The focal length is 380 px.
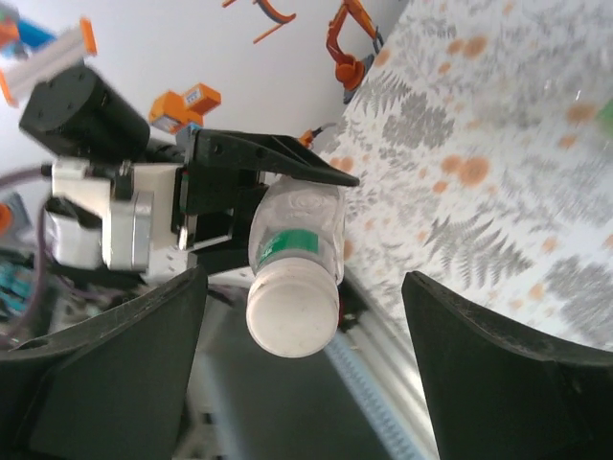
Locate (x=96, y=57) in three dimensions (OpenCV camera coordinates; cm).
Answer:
(-36.5, -29.5, 64.2)

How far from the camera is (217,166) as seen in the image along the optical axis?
0.828ft

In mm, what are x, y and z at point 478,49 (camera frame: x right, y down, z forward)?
(275, -290, 605)

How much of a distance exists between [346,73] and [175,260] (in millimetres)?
577

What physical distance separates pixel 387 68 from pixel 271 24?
0.247 meters

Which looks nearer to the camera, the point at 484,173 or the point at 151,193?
the point at 151,193

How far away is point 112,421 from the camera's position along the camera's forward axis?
7.8cm

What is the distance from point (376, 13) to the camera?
0.824m

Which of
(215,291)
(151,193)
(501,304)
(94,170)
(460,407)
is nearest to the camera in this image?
(460,407)

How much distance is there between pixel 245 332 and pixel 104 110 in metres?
0.709

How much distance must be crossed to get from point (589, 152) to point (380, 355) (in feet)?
1.285

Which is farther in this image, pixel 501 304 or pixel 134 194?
pixel 501 304

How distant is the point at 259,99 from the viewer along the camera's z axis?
0.803 meters

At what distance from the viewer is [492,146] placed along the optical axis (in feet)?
1.775

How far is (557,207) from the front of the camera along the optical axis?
454 mm

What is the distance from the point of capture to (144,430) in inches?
3.65

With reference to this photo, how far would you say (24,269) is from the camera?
0.683 m
